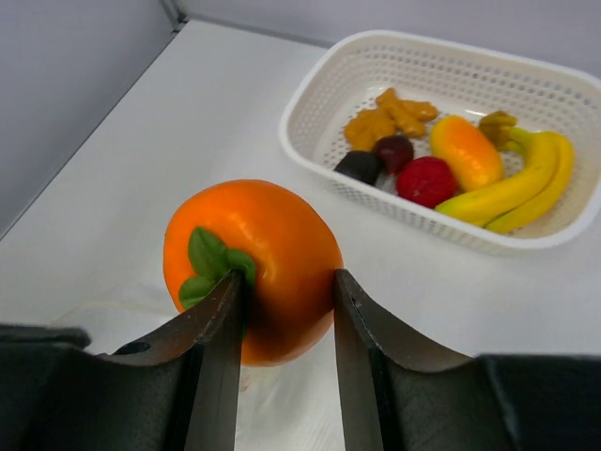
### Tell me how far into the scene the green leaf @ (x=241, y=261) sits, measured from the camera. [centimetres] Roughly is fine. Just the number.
13

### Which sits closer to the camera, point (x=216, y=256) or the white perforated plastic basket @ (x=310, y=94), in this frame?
point (x=216, y=256)

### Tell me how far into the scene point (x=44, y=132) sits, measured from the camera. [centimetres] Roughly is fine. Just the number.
65

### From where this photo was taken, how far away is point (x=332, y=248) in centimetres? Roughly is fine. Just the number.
15

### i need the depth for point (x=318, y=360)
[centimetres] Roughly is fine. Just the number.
41

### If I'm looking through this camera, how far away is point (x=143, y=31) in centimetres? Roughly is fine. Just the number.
74

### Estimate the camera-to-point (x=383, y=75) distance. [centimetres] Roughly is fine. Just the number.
54

